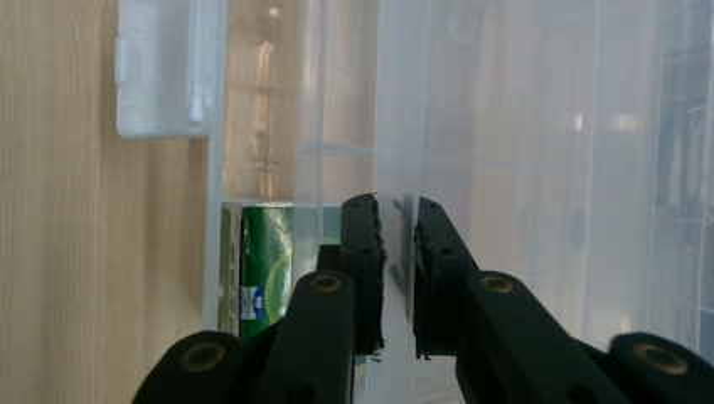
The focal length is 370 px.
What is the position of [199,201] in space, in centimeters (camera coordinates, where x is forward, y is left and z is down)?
(22.4, 9.6, -0.1)

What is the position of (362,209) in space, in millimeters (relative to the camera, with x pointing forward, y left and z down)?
(104, -2, 2)

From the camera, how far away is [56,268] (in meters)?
0.191

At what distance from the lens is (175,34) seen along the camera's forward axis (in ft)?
0.475

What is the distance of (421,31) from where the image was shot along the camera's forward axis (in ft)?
0.405

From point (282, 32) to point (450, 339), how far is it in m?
0.228

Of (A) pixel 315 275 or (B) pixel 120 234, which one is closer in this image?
(A) pixel 315 275

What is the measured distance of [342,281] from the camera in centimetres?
7.4

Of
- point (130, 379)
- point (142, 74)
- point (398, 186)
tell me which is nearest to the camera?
point (398, 186)

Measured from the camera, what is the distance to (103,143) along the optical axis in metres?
0.199

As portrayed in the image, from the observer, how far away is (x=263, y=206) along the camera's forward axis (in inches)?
6.35

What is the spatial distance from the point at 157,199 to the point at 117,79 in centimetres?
7.7

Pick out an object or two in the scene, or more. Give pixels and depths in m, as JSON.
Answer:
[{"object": "green packet", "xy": [261, 270], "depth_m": 0.163}]

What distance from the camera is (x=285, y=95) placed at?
0.246 m

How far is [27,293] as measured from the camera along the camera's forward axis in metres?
0.186

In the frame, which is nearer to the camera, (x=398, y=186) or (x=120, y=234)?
(x=398, y=186)

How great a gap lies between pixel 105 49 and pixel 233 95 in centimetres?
7.0

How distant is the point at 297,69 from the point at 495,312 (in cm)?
22.5
